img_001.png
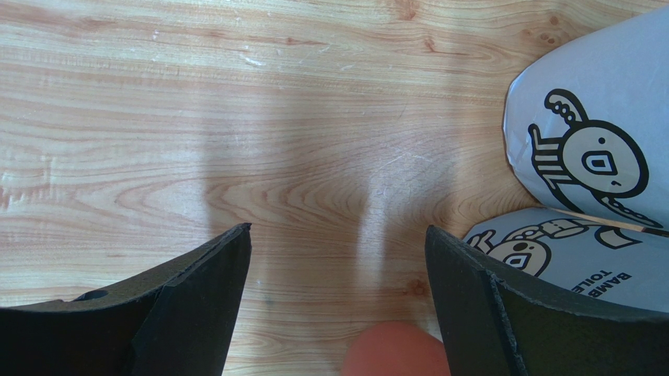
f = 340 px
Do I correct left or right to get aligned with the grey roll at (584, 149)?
Right, I think.

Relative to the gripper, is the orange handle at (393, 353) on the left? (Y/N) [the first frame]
N

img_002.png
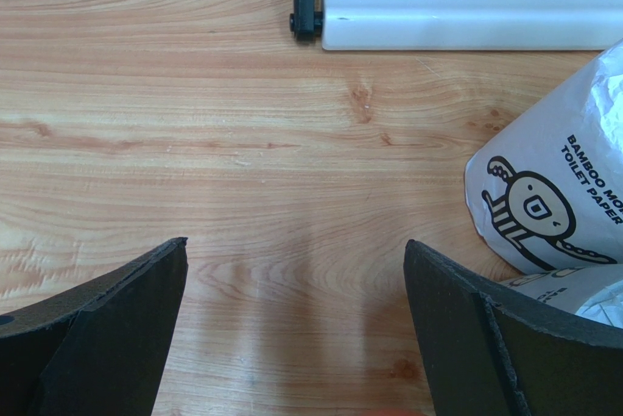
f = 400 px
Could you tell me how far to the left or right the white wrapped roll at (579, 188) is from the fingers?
That's 117 mm to the right.

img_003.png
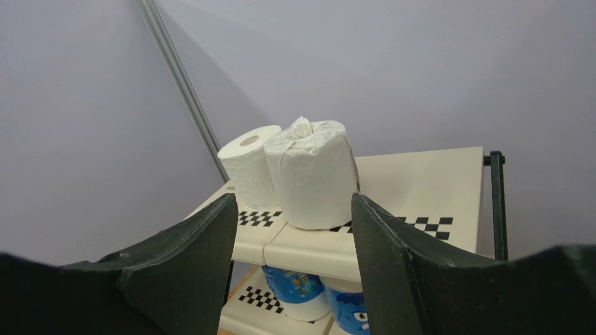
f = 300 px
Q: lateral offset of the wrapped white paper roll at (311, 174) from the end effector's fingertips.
That's 20 mm to the right.

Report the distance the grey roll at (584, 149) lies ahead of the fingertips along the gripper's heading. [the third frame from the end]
Around 28 mm forward.

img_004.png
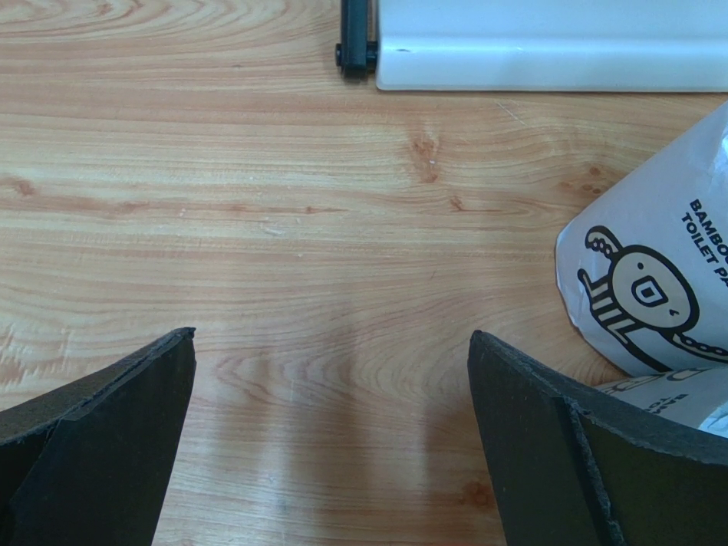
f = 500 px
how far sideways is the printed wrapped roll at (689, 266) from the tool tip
Something like 119 mm to the right.

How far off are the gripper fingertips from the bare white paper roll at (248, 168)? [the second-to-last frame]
303 mm away.

